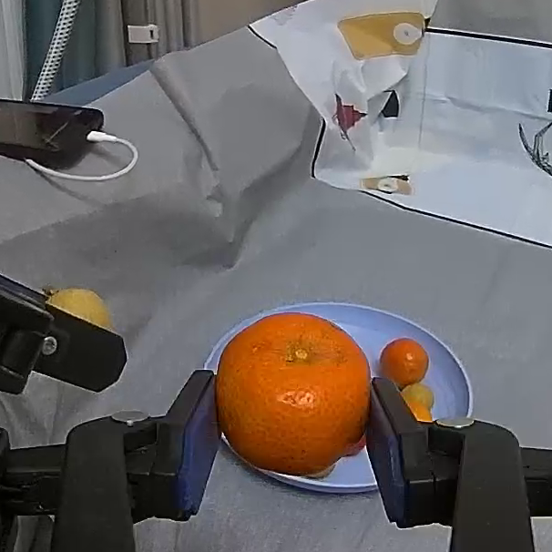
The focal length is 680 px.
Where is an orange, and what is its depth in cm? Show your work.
Pixel: (292, 389)
Edge pixels: (284, 473), (300, 313)
Apparent size = √((300 - 284)² + (473 - 313)²) = 161 px
Physical size ≈ 3.2 cm
Distance from the camera = focal length × physical size / apparent size = 680 × 3.2 / 161 = 13.5 cm
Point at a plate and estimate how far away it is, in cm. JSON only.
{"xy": [438, 357], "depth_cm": 52.0}
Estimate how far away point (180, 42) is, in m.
1.264
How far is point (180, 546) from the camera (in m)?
0.390
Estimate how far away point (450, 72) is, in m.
0.843
